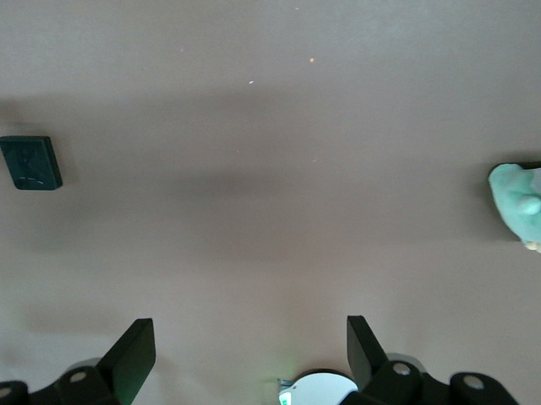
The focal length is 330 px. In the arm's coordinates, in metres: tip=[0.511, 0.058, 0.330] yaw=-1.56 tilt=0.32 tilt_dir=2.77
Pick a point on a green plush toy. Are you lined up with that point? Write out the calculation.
Green plush toy: pixel (516, 186)
Going straight down, the gripper lands at: (289, 152)
Gap right in the image ≈ 0.282 m
Gap up in the image ≈ -0.024 m
Image right, in the arm's axes = (cos(yaw), sin(yaw)) = (cos(-1.56), sin(-1.56)) = (0.011, -1.000)
Image up, in the arm's axes = (-sin(yaw), cos(yaw)) = (1.000, 0.011)
Move = gap right · image right + gap up · image up = 0.282 · (0.011, -1.000) + (-0.024) · (1.000, 0.011) = (-0.021, -0.282) m
Goal = tip + move = (0.511, 0.058) + (-0.021, -0.282) = (0.490, -0.224) m
Length of the move = √((-0.021)² + (-0.282)²) = 0.283 m
Lined up (within 0.02 m)? 0.283 ≥ 0.02, so no
